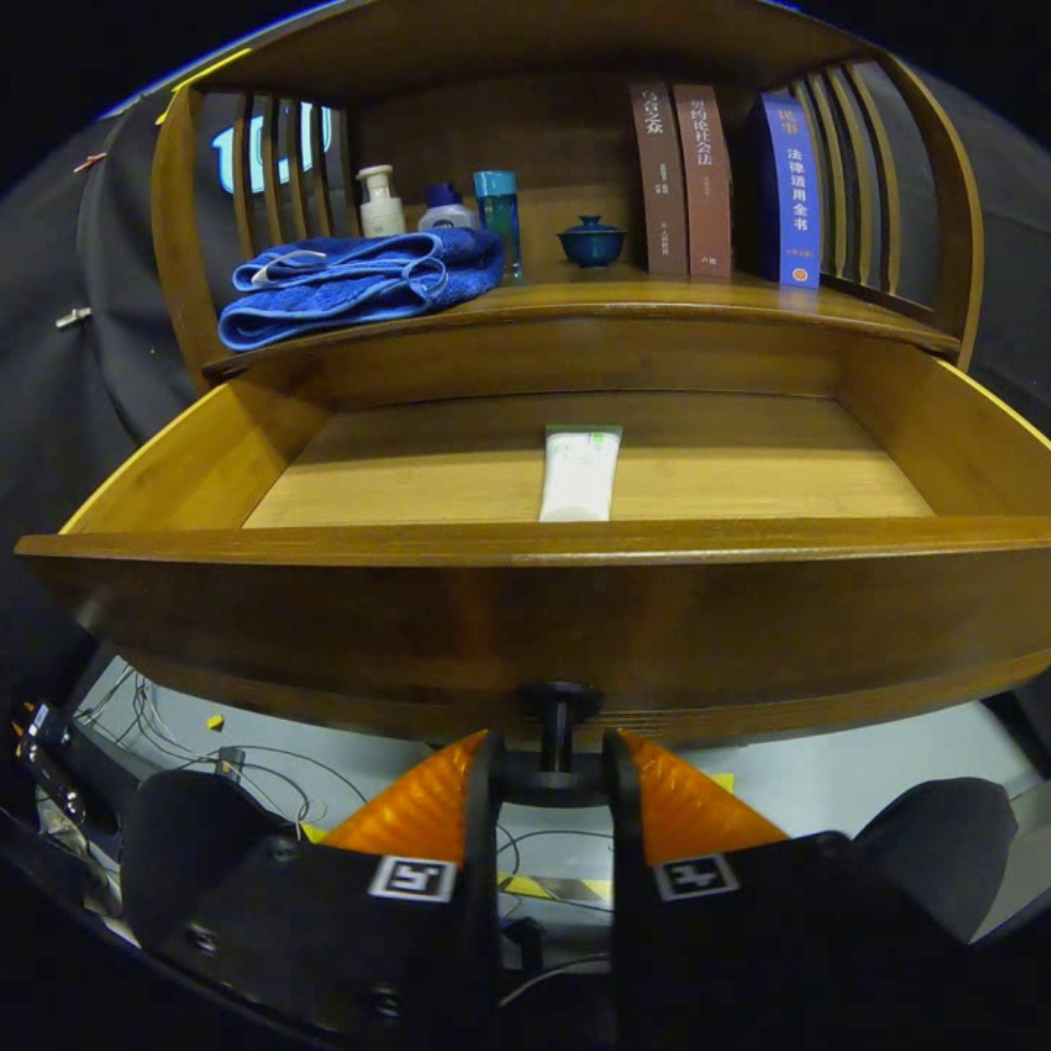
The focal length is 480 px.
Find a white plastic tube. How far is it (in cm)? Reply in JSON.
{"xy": [580, 472], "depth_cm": 28.5}
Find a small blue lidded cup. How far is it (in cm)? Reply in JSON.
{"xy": [591, 241], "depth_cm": 37.5}
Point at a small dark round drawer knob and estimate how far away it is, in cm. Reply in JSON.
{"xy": [556, 711], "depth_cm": 12.5}
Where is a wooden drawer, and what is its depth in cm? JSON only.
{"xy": [577, 613], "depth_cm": 11.0}
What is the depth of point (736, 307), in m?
0.218
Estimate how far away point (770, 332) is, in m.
0.331
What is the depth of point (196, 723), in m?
0.844
